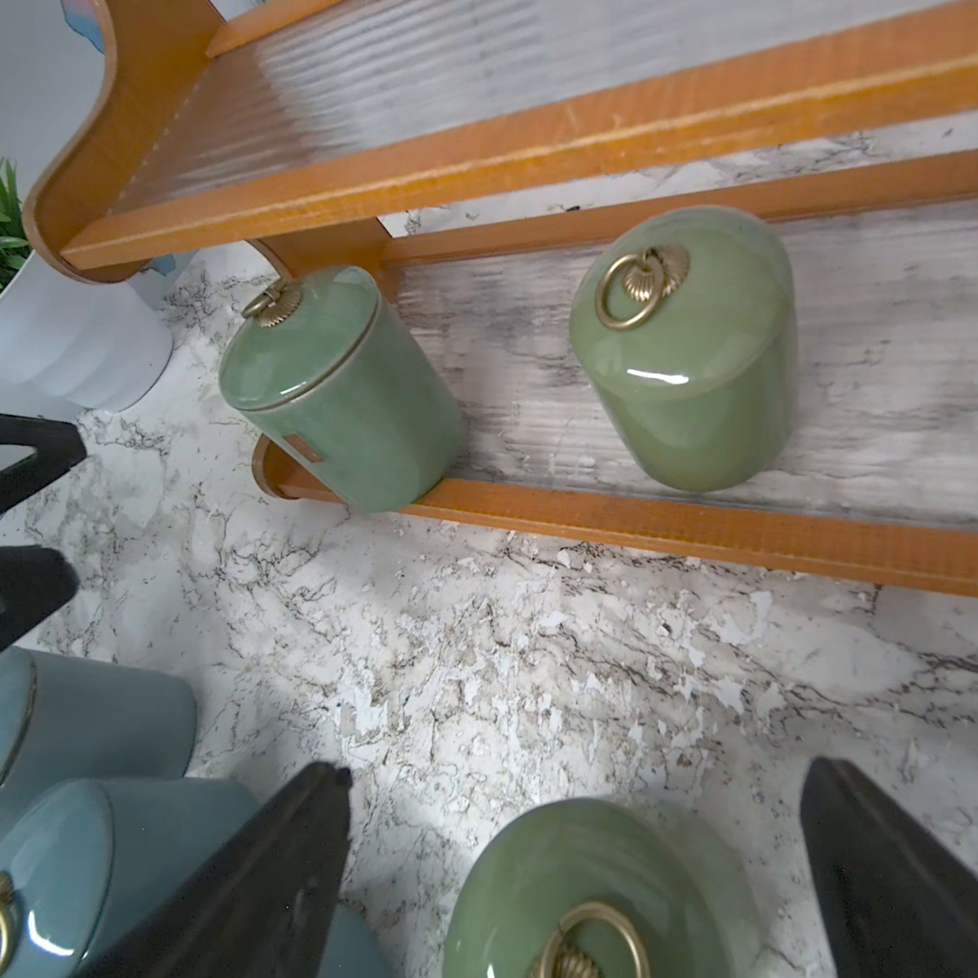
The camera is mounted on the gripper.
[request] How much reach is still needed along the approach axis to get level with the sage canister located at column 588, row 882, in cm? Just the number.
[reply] 0.9
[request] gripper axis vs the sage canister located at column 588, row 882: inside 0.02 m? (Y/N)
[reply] N
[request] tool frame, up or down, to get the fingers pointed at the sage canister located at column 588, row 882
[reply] down
